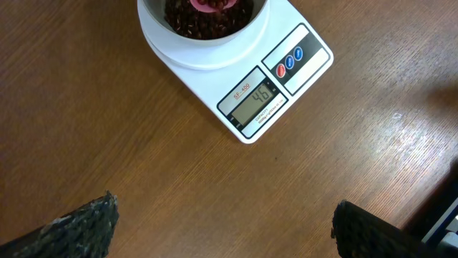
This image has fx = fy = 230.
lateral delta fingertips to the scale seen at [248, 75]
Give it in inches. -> right by 1 inch
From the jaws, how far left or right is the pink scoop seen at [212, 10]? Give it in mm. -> left by 15 millimetres
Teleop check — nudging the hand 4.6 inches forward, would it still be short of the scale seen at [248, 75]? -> yes
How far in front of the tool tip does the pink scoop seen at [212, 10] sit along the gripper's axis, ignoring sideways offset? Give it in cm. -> about 16 centimetres
